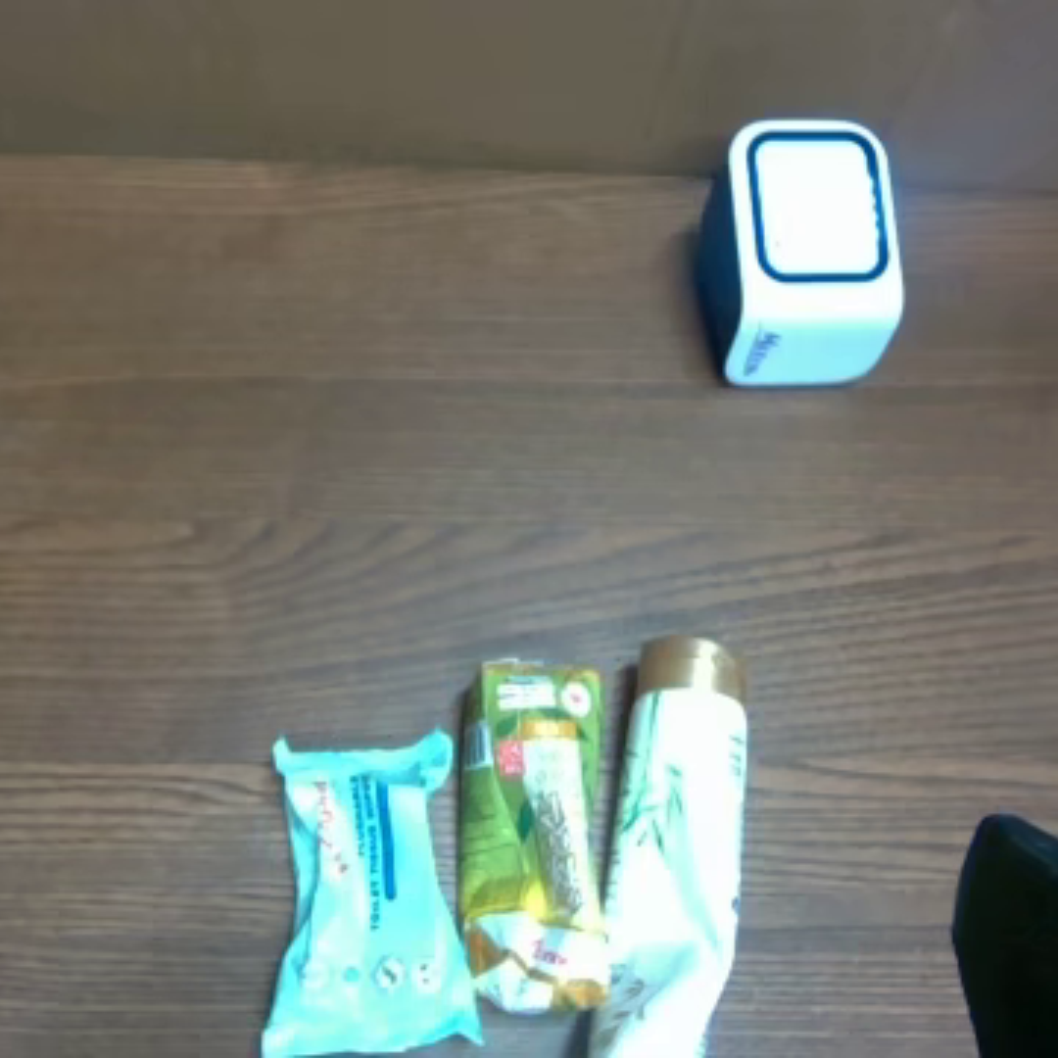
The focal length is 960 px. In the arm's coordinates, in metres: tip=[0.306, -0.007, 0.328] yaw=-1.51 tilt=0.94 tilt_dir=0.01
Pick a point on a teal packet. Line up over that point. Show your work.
Teal packet: pixel (371, 997)
Spot straight below the gripper: (371, 986)
Gap right in the picture ~ 0.000 m
Gap up in the picture ~ -0.004 m
Picture right, in the arm's axes = (cos(yaw), sin(yaw)) = (cos(-1.51), sin(-1.51)) = (0.061, -0.998)
Picture up, in the arm's axes = (-sin(yaw), cos(yaw)) = (0.998, 0.061)
Move = gap right * picture right + gap up * picture up = 0.000 * (0.061, -0.998) + (-0.004) * (0.998, 0.061) = (-0.004, 0.000) m
New position = tip + move = (0.306, -0.007) + (-0.004, 0.000) = (0.302, -0.007) m
Distance to move = sqrt((-0.004)**2 + 0.000**2) = 0.004 m
Lined up before moving (within 0.02 m)? 0.004 < 0.02, so yes
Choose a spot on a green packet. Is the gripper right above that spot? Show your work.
Green packet: pixel (536, 706)
Spot straight below the gripper: (371, 986)
Gap right in the picture ~ 0.064 m
Gap up in the picture ~ 0.106 m
Picture right, in the arm's axes = (cos(yaw), sin(yaw)) = (cos(-1.51), sin(-1.51)) = (0.061, -0.998)
Picture up, in the arm's axes = (-sin(yaw), cos(yaw)) = (0.998, 0.061)
Move = gap right * picture right + gap up * picture up = 0.064 * (0.061, -0.998) + 0.106 * (0.998, 0.061) = (0.110, -0.057) m
New position = tip + move = (0.306, -0.007) + (0.110, -0.057) = (0.416, -0.064) m
Distance to move = sqrt(0.110**2 + (-0.057)**2) = 0.124 m
Lined up (within 0.02 m)? 0.124 >= 0.02, so no
